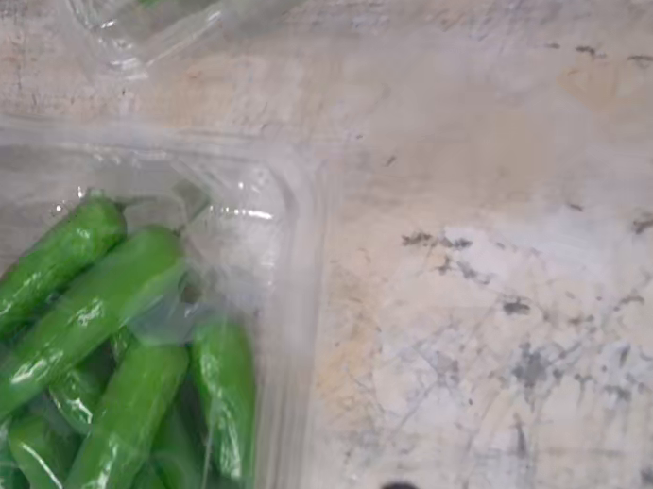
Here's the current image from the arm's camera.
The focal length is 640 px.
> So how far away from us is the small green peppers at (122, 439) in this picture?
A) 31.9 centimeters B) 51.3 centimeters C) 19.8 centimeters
C)
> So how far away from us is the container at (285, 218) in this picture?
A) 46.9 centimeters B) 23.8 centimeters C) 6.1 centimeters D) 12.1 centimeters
B)
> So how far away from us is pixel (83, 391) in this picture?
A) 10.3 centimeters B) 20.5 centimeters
B)
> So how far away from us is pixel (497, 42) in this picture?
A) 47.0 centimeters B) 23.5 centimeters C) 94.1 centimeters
B)
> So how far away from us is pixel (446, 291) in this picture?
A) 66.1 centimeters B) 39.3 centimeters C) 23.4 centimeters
C)
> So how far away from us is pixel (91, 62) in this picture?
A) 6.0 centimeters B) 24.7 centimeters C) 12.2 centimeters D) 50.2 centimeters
B)
